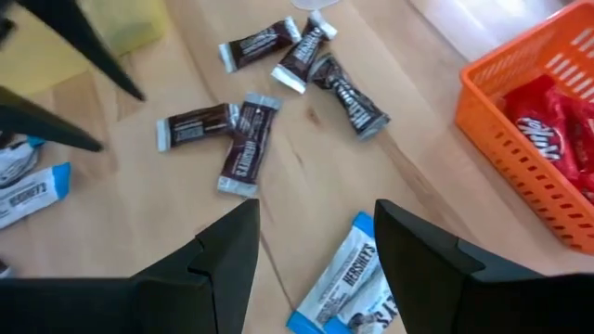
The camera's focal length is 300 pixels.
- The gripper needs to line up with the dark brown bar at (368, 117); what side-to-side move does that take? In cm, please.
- For the dark brown bar at (368, 117): 4.7 centimeters right.
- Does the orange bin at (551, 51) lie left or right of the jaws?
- For the orange bin at (551, 51), it's right.
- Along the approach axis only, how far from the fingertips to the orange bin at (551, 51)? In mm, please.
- Close to 154 millimeters.
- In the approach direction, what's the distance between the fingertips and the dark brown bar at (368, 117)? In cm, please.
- It's 14.3 centimeters.
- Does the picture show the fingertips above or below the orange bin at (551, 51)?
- In the picture, the fingertips are below the orange bin at (551, 51).
